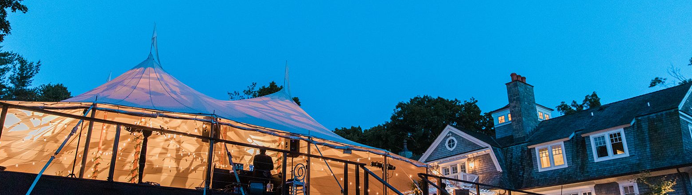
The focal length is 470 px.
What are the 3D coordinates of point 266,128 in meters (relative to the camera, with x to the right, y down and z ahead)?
(-1.63, 0.63, 9.67)

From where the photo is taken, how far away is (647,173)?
14415 mm

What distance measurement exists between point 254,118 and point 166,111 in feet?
7.05

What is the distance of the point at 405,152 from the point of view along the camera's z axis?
26.4 metres

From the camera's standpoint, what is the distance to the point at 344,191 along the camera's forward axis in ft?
21.1

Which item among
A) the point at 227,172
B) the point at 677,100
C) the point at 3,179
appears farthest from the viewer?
the point at 677,100

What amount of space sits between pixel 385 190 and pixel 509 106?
14280 mm

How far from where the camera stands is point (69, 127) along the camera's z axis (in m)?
8.40

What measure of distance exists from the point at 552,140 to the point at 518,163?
5.80ft

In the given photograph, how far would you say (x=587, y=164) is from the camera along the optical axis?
16459 mm

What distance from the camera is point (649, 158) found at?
49.0ft

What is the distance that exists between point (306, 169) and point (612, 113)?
14.5 metres

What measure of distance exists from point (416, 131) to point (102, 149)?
2656cm

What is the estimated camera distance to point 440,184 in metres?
8.61

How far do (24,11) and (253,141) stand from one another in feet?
25.1

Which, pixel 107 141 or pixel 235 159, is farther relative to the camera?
pixel 235 159

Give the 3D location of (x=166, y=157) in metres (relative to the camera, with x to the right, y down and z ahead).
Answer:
(-3.48, 1.17, 9.05)

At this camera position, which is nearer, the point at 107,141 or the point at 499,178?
the point at 107,141

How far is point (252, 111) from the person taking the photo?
1084cm

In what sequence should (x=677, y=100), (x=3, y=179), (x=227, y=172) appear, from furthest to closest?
(x=677, y=100), (x=227, y=172), (x=3, y=179)

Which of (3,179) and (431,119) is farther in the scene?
(431,119)

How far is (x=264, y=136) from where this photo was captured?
1060 centimetres

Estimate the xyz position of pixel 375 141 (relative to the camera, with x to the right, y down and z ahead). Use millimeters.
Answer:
(2201, 3253, 35139)
